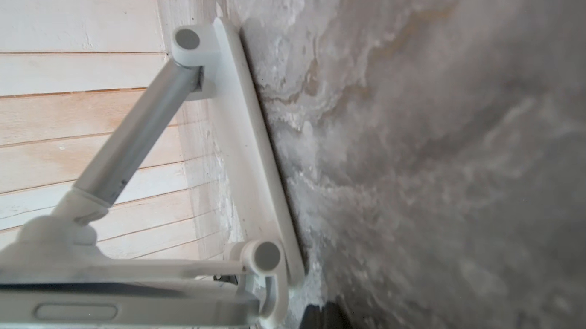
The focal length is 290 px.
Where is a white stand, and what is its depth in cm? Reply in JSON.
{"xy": [47, 282], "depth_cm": 7.4}
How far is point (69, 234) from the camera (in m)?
0.089
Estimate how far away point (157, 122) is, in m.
0.119
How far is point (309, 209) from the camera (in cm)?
9.6
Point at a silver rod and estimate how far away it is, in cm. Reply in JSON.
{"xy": [113, 166], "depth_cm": 10.7}
